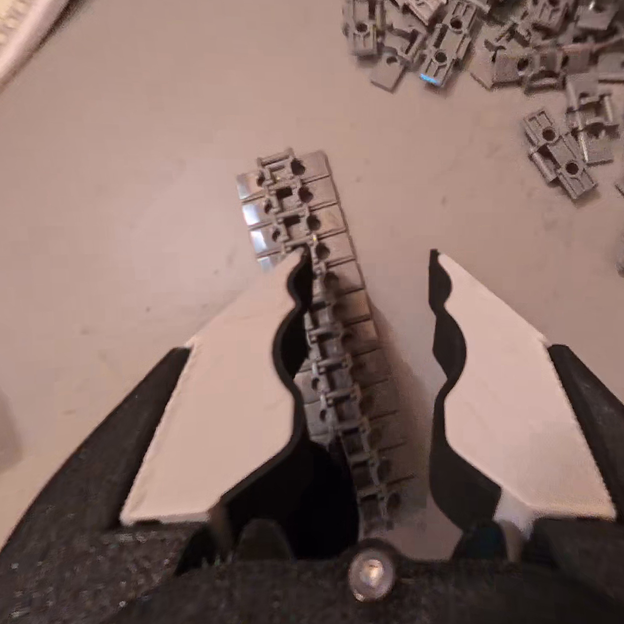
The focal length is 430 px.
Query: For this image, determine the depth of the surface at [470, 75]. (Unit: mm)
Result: 169 mm
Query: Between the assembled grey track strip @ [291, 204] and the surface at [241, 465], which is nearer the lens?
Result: the surface at [241, 465]
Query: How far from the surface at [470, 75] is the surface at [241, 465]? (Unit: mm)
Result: 175 mm
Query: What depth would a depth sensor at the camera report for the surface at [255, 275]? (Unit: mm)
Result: 180 mm
